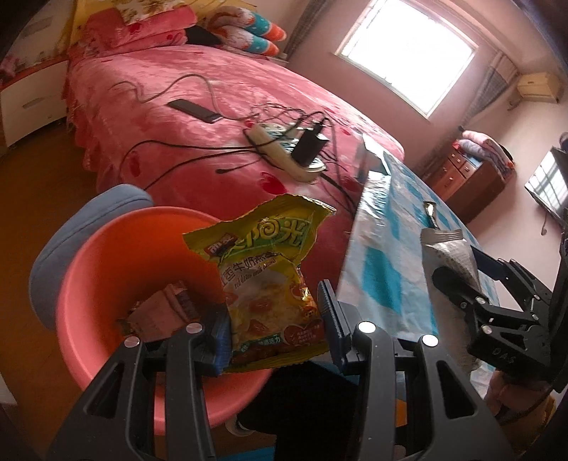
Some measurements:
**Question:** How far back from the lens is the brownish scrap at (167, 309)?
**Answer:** ~284 mm

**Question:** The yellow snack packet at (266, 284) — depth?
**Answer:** ~98 mm

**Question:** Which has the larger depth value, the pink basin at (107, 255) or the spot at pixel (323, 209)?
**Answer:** the pink basin at (107, 255)

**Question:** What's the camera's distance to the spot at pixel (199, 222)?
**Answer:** ~226 mm

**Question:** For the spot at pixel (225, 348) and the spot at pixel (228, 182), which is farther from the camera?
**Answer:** the spot at pixel (228, 182)

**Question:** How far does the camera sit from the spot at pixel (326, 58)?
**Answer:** ~2085 mm

